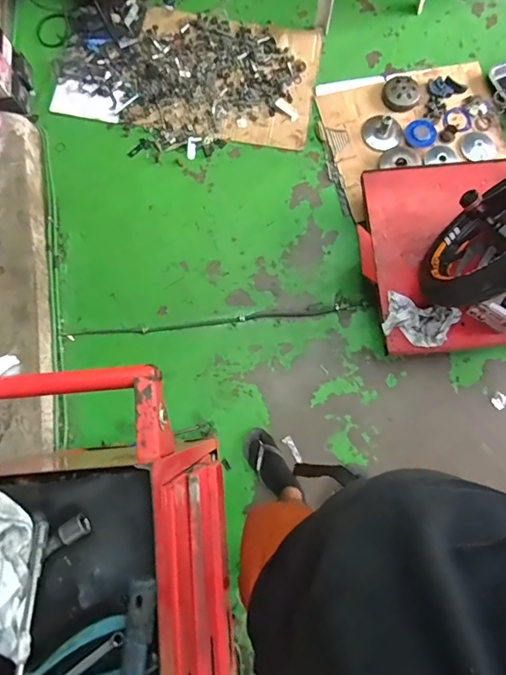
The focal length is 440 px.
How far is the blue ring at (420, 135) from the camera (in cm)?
155.9
